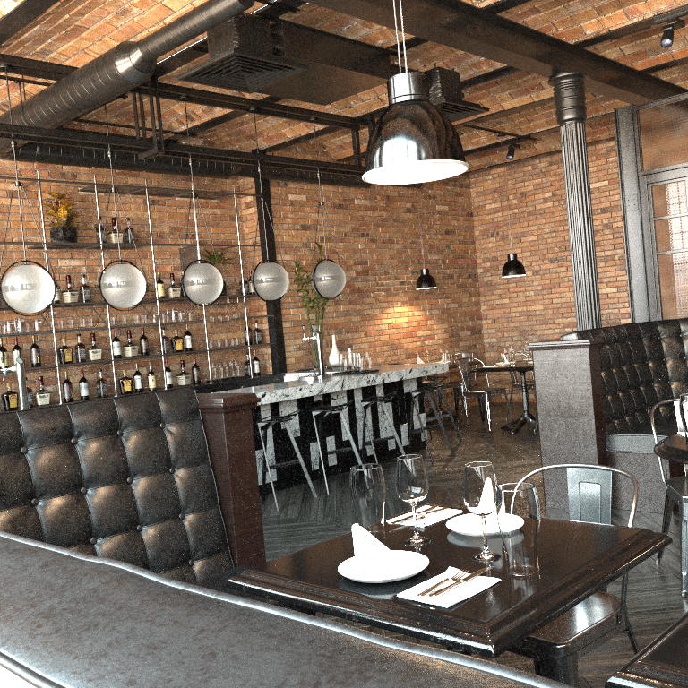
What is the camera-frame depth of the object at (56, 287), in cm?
755.5
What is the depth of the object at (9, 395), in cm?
719.6
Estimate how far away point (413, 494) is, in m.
2.213
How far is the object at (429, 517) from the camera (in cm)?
252.0
